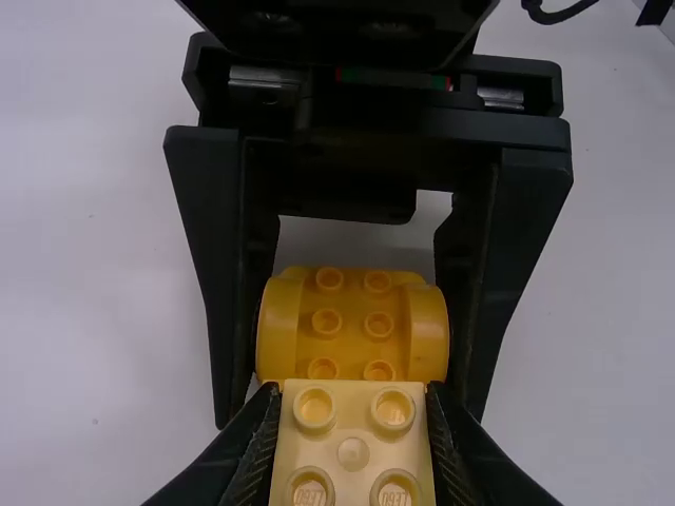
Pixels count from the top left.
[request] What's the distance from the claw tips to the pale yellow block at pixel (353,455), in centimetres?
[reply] 1.2 cm
